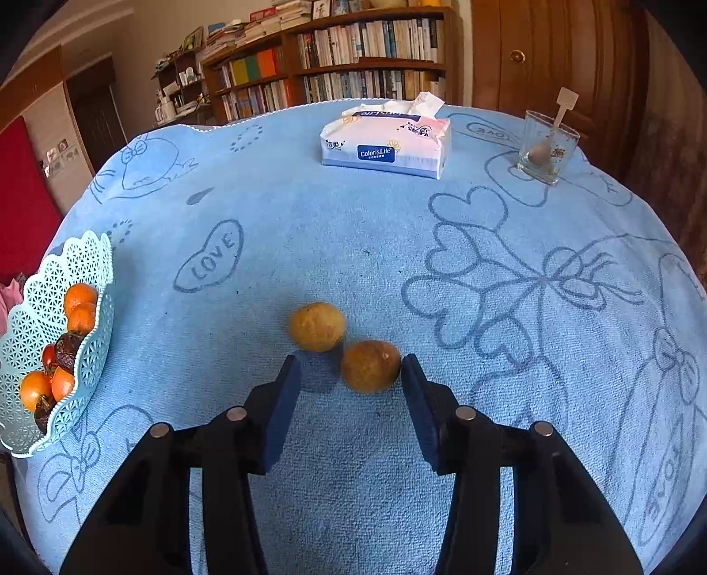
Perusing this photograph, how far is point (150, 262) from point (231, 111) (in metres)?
1.929

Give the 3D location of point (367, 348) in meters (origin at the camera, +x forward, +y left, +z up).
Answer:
(0.120, -0.007, -0.026)

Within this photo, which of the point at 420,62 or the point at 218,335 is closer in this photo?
the point at 218,335

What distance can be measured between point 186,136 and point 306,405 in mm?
500

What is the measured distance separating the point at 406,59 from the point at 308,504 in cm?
132.3

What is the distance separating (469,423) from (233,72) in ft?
6.942

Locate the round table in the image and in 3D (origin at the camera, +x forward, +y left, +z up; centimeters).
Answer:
(309,212), at (22.3, 3.6, 6.7)

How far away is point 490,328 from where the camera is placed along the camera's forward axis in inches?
5.57

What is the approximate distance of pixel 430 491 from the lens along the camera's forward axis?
92mm

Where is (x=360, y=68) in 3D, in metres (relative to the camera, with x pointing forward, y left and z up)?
(0.956, -0.044, 1.040)

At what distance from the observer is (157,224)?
0.247 m

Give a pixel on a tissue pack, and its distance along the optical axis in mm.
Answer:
(384, 141), 232 mm

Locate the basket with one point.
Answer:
(84,261)

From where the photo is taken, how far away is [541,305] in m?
0.145

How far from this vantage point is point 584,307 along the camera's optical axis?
0.455ft

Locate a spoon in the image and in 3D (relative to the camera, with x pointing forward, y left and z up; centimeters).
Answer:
[547, 147], at (21.6, -22.1, 16.2)

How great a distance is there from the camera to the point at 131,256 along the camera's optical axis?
0.217m

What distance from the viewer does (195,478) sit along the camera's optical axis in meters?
0.098

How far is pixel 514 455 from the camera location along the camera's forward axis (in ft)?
0.194

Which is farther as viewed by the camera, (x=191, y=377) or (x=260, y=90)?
(x=260, y=90)

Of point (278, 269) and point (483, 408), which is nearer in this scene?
point (483, 408)
